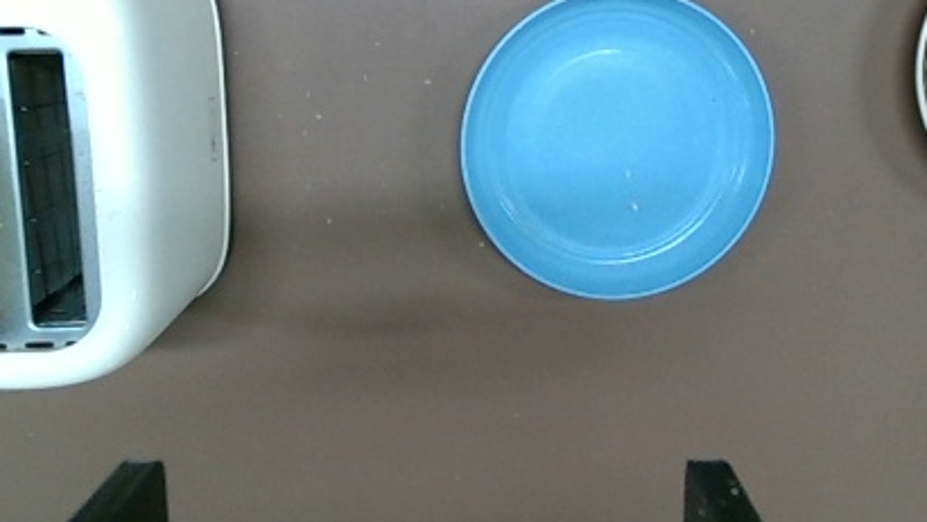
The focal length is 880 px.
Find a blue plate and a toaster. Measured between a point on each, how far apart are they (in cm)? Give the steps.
Blue plate: at (620, 114), depth ≈ 56.4 cm
Toaster: at (78, 23), depth ≈ 38.9 cm
Offset across the image ≈ 27.1 cm
Depth offset = 56.4 − 38.9 = 17.5 cm
Straight-line distance = √(offset across the image² + depth offset²) = √(27.1² + 17.5²) = 32.3 cm
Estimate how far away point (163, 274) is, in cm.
43.3
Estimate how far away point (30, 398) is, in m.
0.578
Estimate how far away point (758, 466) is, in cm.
61.2
